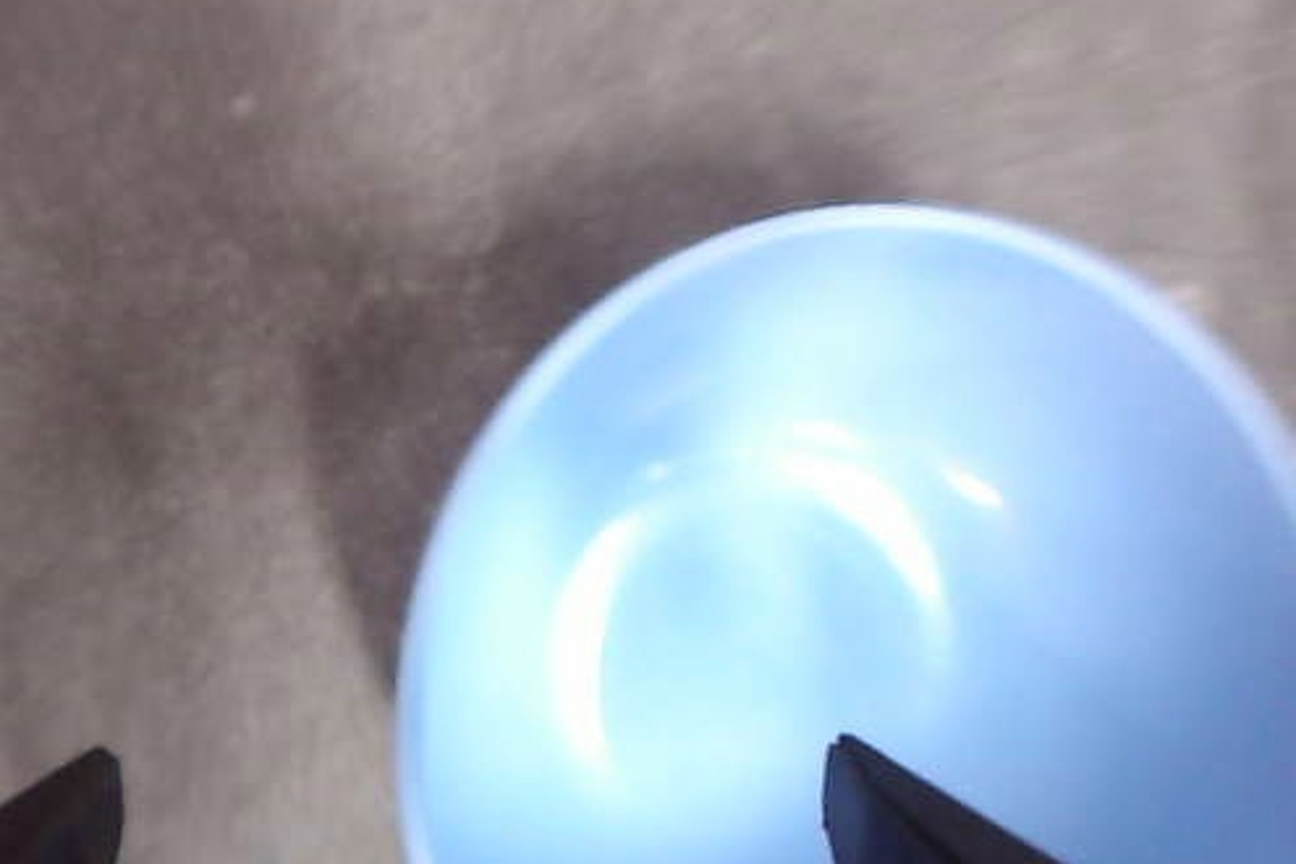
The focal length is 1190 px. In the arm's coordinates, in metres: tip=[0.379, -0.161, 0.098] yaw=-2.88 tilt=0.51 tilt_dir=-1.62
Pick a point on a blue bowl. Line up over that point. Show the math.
Blue bowl: at (886, 475)
Where the gripper would land: (449, 753)
Gap right in the image: about 0.076 m
Gap up in the image: about 0.041 m
Image right, in the arm's axes = (cos(yaw), sin(yaw)) = (cos(-2.88), sin(-2.88)) = (-0.966, -0.259)
Image up, in the arm's axes = (-sin(yaw), cos(yaw)) = (0.259, -0.966)
Move = gap right * image right + gap up * image up = 0.076 * (-0.966, -0.259) + 0.041 * (0.259, -0.966) = (-0.063, -0.059) m
Goal = tip + move = (0.379, -0.161) + (-0.063, -0.059) = (0.316, -0.220) m
Distance to move = sqrt((-0.063)^2 + (-0.059)^2) = 0.086 m
Lined up before the move (within 0.02 m)? 0.086 >= 0.02, so no
